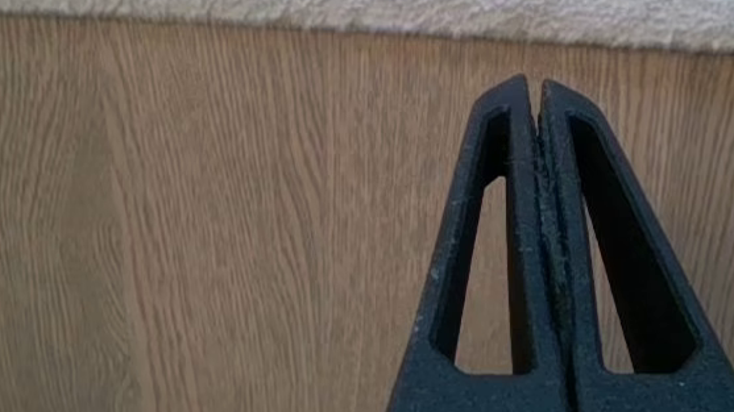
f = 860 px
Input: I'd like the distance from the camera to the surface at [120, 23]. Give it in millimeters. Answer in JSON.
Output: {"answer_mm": 484}
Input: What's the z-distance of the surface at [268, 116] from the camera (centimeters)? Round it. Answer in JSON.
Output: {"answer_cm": 50}
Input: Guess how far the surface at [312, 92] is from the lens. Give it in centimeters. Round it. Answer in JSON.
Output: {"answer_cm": 49}
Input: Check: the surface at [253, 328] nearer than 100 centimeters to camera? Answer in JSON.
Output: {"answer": true}
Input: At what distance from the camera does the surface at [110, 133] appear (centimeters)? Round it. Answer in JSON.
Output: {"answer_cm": 52}
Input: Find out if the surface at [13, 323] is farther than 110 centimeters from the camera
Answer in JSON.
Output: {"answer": false}
